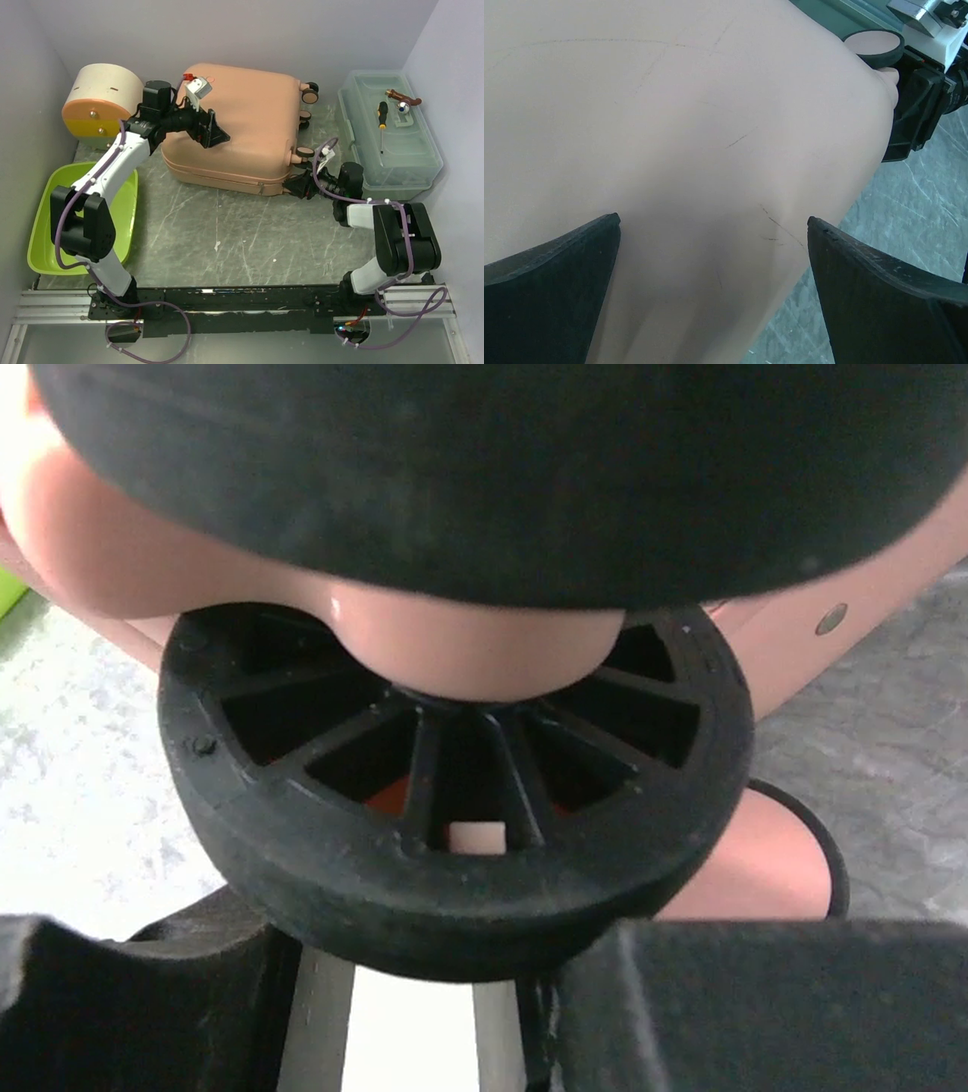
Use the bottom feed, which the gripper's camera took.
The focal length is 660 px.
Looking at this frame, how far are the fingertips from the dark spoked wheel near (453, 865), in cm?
9.2 centimeters
